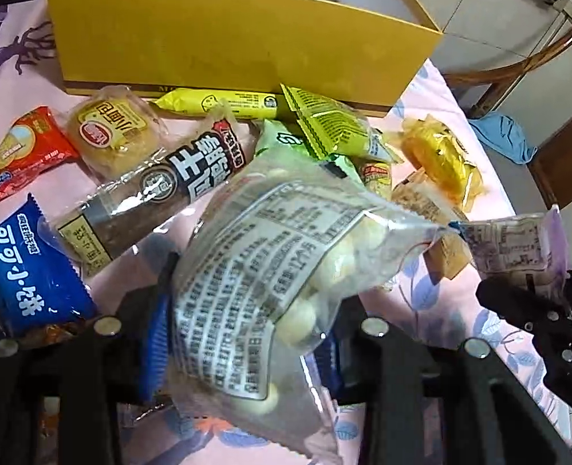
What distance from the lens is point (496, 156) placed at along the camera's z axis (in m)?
0.795

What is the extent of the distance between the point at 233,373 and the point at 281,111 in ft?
0.802

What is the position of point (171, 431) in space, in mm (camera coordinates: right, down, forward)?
(-65, 128, 187)

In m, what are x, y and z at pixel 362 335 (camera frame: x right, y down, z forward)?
(0.018, 0.025, 0.080)

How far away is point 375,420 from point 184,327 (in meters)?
0.052

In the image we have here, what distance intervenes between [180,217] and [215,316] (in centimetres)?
17.5

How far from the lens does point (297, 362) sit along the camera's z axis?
79 millimetres

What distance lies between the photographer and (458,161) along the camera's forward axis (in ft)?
1.002

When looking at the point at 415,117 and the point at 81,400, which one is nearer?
the point at 81,400

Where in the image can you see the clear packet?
(274, 265)

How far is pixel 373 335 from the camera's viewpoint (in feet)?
0.263

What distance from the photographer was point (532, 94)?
2.959 feet

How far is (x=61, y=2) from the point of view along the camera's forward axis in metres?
0.165

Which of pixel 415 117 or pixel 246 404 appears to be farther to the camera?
pixel 415 117

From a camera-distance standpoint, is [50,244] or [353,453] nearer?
[50,244]

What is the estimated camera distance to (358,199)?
9.4 cm

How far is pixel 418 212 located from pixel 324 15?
17.8 centimetres

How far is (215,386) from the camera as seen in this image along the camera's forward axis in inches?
3.15
